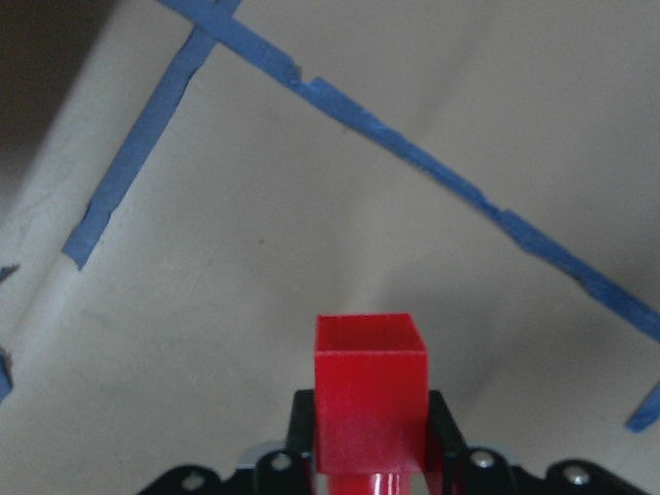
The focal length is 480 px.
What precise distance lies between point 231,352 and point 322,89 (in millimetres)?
109

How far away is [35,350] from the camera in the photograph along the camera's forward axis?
0.625 ft

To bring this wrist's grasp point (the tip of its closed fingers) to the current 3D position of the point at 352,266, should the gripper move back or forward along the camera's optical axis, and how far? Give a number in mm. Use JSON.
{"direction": "forward", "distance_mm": 30}

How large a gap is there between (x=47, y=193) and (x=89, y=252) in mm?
26

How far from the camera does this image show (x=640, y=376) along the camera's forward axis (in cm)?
20.2

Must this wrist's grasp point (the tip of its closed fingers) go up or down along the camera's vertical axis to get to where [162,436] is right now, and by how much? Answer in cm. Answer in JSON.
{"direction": "down", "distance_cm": 2.1}

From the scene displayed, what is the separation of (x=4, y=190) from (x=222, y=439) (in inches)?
5.10

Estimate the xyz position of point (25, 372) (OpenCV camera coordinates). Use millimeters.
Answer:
(-123, 50, 192)

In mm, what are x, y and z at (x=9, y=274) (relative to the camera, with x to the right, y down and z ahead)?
(-125, 11, 185)

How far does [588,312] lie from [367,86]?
128mm

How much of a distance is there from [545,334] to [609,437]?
57 millimetres

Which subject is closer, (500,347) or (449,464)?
(449,464)

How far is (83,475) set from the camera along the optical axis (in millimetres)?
200

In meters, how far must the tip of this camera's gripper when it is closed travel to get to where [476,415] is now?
0.066

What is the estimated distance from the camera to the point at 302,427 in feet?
0.433

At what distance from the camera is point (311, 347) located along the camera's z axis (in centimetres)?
19.4

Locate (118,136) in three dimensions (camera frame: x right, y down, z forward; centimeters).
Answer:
(-8.0, -4.1, 17.8)

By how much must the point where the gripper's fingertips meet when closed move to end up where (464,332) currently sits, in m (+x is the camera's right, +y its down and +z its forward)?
(0.042, -0.023, 0.036)

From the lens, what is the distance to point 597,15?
0.177m

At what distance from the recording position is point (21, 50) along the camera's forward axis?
172mm

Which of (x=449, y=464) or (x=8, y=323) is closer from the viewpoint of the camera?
(x=449, y=464)

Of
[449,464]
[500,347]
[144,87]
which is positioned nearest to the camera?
[449,464]

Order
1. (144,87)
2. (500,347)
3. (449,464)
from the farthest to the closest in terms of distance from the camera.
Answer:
1. (500,347)
2. (144,87)
3. (449,464)

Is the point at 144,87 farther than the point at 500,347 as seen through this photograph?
No

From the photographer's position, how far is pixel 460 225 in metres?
0.189

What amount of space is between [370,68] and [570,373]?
5.85 inches

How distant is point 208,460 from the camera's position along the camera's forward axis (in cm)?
20.1
